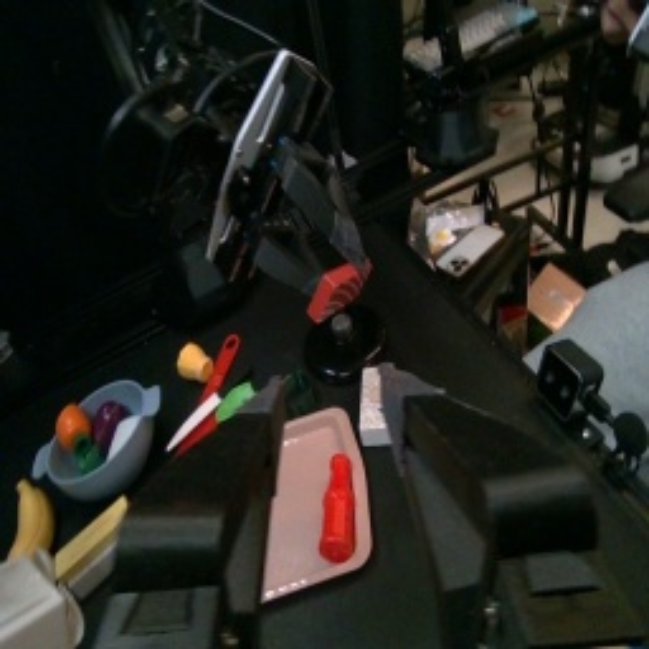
camera to the spot at pixel [148, 553] distance pls
Use cm. Just the number.
6.9

The spot at pixel [204, 569] is how far from the camera in cm? Just the number.
6.9

How far does the camera sit from the spot at pixel [155, 541] in cm? Just the number.
6.9

